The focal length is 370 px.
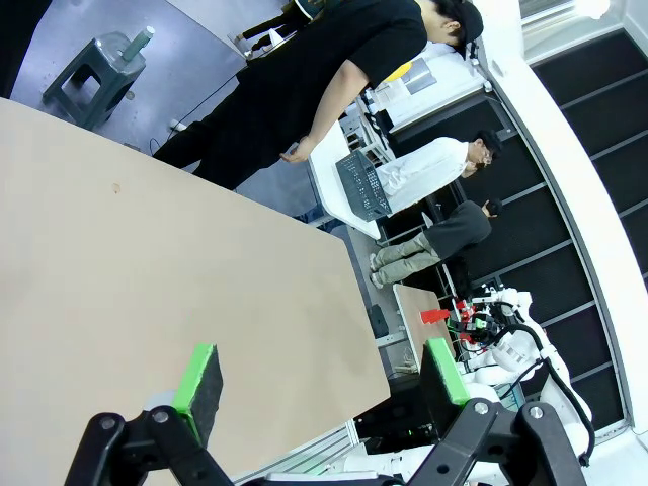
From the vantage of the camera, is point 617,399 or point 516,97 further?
point 516,97

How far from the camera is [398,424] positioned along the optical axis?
201.6 centimetres

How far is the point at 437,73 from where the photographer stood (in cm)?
407.9

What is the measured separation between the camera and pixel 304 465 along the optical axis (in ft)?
2.800

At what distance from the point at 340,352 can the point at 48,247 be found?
0.780 m

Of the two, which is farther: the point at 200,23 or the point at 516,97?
the point at 516,97

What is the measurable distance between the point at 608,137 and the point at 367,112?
2.778 m

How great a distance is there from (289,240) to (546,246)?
11.313ft

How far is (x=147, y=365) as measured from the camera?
0.473 meters

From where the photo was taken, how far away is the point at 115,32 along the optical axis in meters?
1.248

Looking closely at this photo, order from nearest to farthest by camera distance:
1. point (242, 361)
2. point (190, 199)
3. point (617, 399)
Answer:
point (242, 361)
point (190, 199)
point (617, 399)

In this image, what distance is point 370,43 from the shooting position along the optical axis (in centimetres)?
88.5

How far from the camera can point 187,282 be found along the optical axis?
2.007ft

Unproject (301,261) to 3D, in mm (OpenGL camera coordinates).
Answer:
(-59, -36, -1005)

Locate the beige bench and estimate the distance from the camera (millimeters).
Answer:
(152, 252), 566 millimeters

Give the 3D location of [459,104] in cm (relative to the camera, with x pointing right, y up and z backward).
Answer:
(166.6, 175.7, -405.2)

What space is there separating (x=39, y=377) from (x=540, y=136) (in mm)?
4397

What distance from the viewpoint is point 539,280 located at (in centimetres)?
340.6
